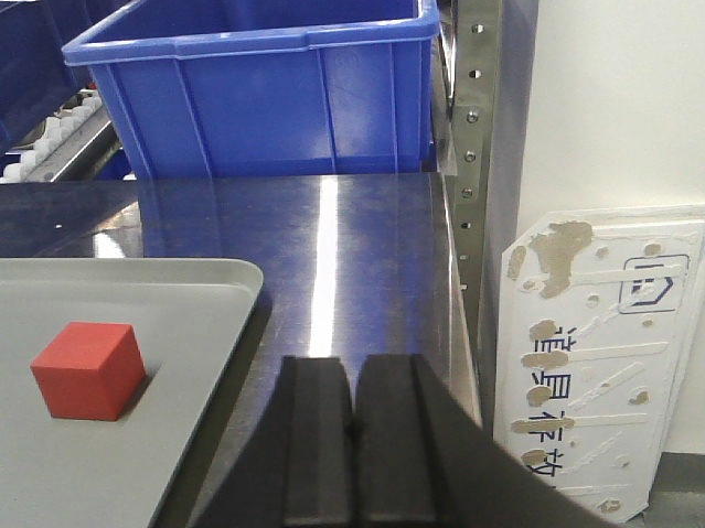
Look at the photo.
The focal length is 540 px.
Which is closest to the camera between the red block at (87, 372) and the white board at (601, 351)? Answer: Looks like the red block.
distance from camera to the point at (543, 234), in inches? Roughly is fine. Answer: Roughly 31 inches.
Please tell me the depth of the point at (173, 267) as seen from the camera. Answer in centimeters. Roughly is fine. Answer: Close to 39 centimeters.
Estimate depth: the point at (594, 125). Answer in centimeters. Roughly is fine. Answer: It's about 71 centimeters away.
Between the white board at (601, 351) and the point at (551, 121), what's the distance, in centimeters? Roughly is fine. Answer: They're about 40 centimeters apart.
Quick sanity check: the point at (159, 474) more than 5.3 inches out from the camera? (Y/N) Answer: Y
